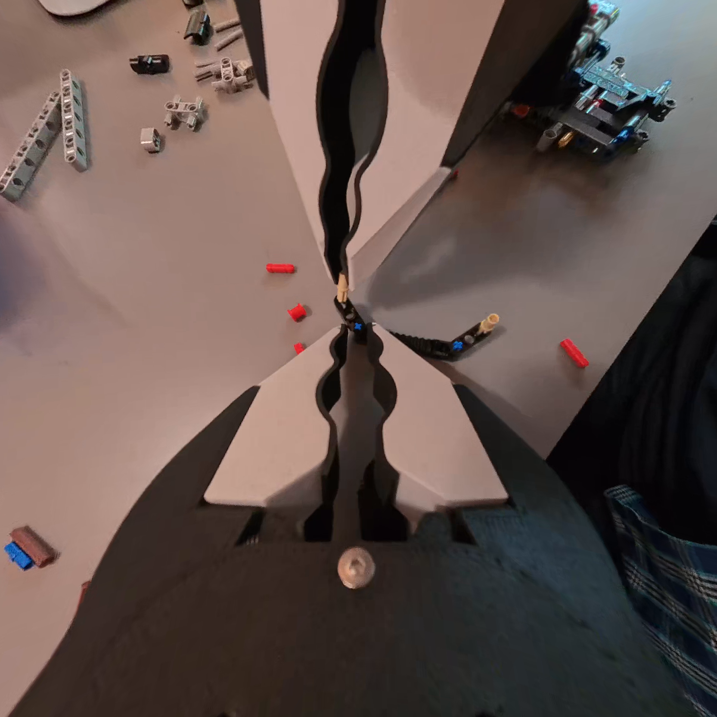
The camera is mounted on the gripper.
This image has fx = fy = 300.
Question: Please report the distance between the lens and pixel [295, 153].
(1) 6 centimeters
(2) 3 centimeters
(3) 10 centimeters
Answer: (3)

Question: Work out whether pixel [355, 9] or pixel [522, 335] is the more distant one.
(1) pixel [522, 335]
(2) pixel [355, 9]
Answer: (1)

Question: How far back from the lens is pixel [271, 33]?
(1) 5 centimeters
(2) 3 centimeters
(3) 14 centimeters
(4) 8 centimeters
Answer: (4)

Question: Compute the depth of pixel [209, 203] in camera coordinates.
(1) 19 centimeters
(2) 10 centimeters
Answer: (1)

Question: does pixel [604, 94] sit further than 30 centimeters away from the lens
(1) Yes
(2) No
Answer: (2)

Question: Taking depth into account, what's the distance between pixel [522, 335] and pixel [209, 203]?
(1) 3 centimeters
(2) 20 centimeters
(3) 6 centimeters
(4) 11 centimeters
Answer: (2)

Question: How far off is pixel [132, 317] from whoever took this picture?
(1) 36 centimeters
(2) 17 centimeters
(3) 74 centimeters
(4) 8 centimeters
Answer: (2)

